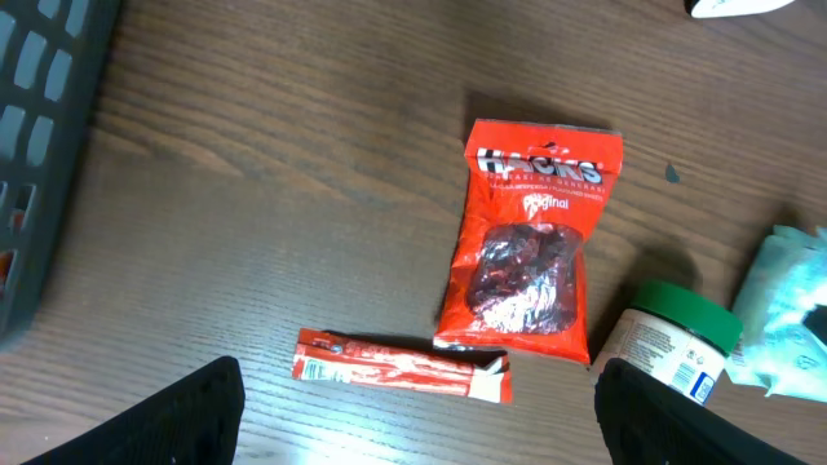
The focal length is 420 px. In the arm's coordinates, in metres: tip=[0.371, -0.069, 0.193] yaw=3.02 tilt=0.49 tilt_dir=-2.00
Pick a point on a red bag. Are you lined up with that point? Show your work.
Red bag: pixel (544, 167)
Going straight down, the gripper lands at: (370, 282)
Gap right in the picture ≈ 0.112 m
Gap up in the picture ≈ 0.079 m
Picture right, in the arm's axes = (cos(yaw), sin(yaw)) = (cos(3.02), sin(3.02)) = (-0.993, 0.121)
Picture up, in the arm's axes = (-sin(yaw), cos(yaw)) = (-0.121, -0.993)
Move = gap right × picture right + gap up × picture up = 0.112 × (-0.993, 0.121) + 0.079 × (-0.121, -0.993) = (-0.121, -0.065) m
Goal = tip + move = (0.371, -0.069) + (-0.121, -0.065) = (0.250, -0.134) m
Length of the move = √((-0.121)² + (-0.065)²) = 0.137 m
Lined up (within 0.02 m)? 0.137 ≥ 0.02, so no
